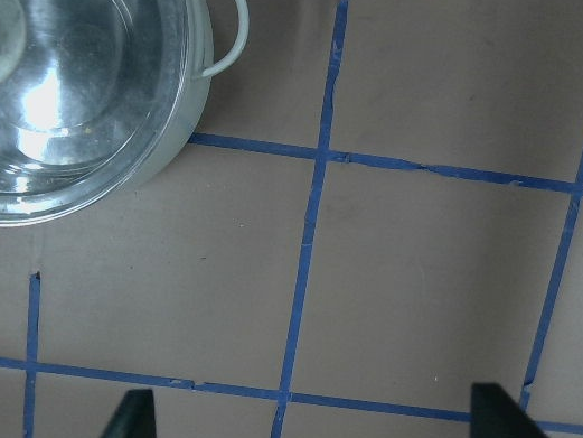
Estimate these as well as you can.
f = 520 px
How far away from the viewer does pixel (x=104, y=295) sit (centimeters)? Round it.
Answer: 48 cm
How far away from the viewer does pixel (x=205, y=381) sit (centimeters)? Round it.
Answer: 51 cm
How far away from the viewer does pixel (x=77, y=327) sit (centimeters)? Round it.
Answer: 49 cm
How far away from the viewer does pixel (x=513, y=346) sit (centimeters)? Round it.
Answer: 51 cm
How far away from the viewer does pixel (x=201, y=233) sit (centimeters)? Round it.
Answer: 47 cm
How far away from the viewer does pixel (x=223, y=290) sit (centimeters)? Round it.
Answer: 49 cm
